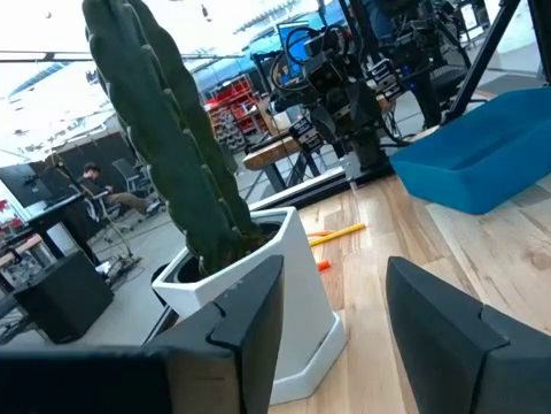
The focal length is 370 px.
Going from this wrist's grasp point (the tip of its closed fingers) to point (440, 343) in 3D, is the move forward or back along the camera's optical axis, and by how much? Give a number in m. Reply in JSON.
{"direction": "back", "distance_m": 0.037}

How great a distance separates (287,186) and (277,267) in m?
1.93

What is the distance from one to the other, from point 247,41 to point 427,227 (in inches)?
167.27

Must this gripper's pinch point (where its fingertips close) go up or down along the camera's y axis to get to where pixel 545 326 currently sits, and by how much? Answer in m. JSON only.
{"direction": "down", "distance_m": 0.071}

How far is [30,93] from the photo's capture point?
13.695 feet

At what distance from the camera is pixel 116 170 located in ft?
14.96

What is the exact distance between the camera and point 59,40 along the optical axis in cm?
429.2

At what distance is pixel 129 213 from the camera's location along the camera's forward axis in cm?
489.0

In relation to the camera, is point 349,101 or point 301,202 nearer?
point 349,101

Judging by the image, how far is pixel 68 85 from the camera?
434.6cm

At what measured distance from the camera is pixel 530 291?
301 millimetres

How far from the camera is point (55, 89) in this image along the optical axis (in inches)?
169.02

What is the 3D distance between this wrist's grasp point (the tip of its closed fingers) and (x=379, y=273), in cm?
35.2

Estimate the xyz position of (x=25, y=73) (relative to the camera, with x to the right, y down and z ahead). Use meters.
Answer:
(-2.612, -1.406, 4.132)

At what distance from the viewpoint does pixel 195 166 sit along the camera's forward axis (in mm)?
296

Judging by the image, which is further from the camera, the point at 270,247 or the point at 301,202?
the point at 301,202

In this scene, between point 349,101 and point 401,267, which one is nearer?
point 401,267

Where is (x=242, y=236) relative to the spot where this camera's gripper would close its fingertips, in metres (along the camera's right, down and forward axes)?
(-0.047, 0.005, 0.213)

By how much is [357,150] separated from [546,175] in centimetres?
35.3

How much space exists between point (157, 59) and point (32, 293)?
134.89 inches

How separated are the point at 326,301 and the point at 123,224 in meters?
4.96

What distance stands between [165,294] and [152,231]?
4.85 metres

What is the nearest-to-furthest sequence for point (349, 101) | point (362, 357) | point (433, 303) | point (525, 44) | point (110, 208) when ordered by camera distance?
point (433, 303)
point (362, 357)
point (349, 101)
point (525, 44)
point (110, 208)

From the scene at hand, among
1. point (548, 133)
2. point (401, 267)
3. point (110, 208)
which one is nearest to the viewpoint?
point (401, 267)

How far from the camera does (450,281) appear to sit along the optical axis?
0.36 metres

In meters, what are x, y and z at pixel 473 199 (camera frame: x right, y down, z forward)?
(0.242, -0.009, 0.434)

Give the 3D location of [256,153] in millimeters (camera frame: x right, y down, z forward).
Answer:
(-89, -264, 1864)
